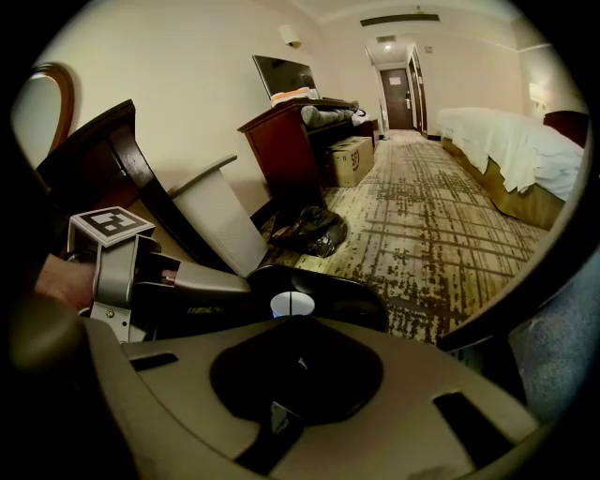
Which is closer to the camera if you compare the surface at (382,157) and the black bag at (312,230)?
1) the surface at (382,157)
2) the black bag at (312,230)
2
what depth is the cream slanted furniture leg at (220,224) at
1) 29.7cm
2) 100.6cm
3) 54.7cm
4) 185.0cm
3
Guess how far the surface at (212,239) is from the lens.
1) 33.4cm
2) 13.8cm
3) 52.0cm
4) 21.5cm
3
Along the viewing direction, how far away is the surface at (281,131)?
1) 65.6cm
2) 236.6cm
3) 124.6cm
1
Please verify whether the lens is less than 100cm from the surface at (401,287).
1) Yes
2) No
1
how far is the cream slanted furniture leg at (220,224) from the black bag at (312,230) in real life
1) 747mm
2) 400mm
2
